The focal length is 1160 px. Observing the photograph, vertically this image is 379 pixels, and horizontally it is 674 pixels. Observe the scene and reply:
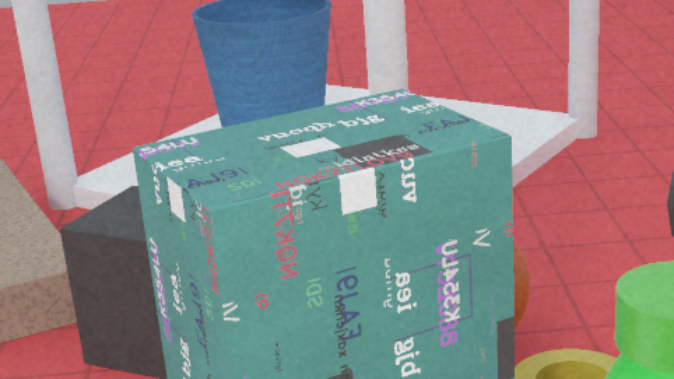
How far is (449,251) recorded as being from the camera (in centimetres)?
33.9

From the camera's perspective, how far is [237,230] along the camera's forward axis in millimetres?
304

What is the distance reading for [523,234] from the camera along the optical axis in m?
0.671

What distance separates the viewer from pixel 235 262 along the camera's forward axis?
1.006 ft

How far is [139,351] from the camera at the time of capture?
0.544m

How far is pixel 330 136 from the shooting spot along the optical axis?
13.66 inches
